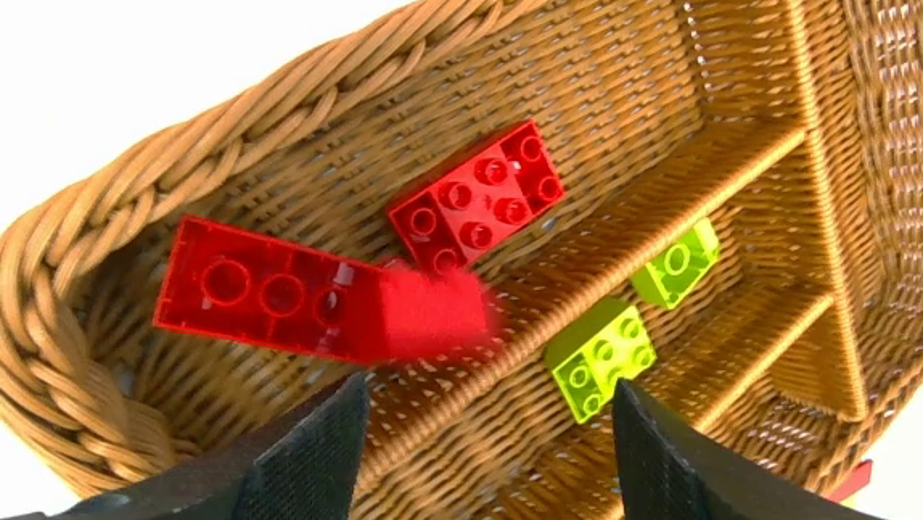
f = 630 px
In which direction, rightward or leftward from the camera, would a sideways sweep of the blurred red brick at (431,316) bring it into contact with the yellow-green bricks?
rightward
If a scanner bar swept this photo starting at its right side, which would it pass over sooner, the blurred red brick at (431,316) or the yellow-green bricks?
the yellow-green bricks
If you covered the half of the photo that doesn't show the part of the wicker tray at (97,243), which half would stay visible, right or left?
left
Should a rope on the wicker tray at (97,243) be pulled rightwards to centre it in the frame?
yes
